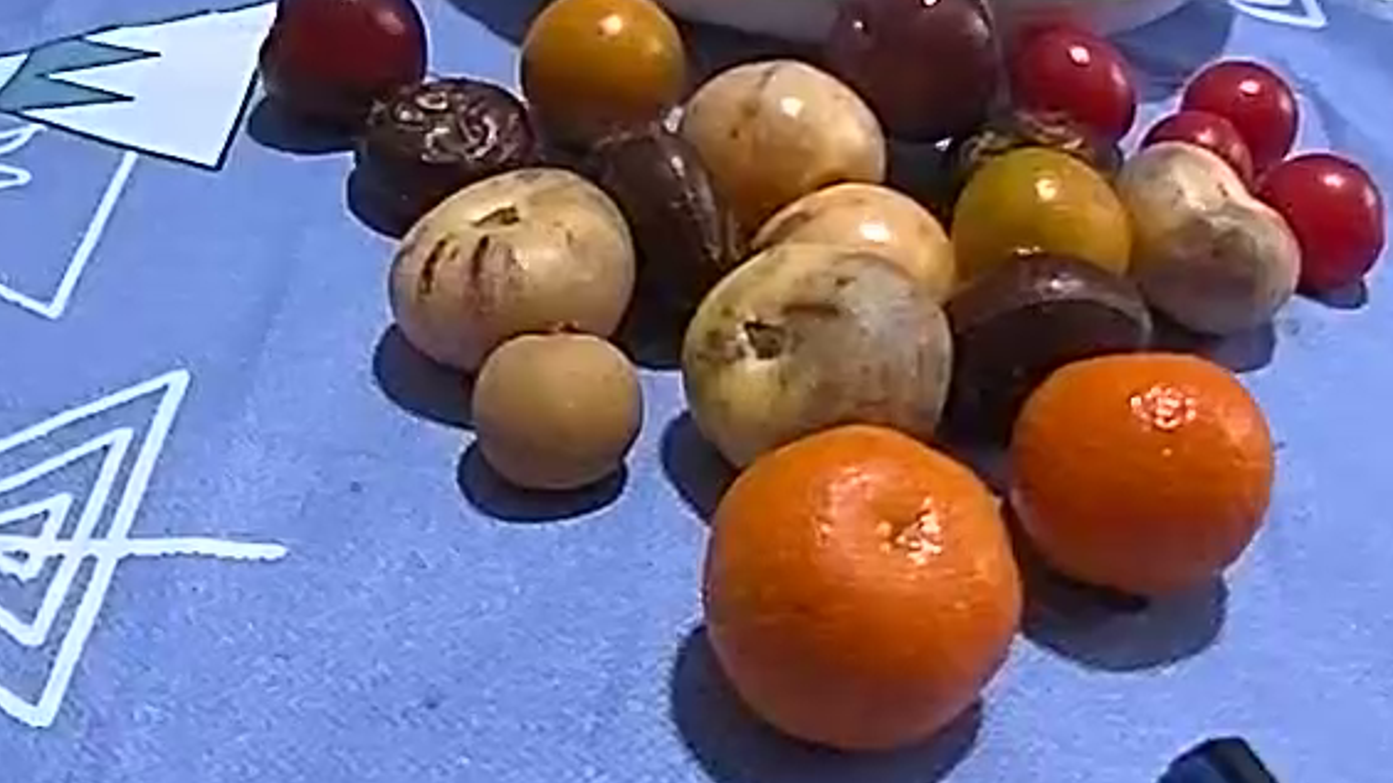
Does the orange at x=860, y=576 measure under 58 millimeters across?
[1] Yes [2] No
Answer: [1]
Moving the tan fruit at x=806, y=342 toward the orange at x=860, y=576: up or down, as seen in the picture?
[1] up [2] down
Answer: [2]
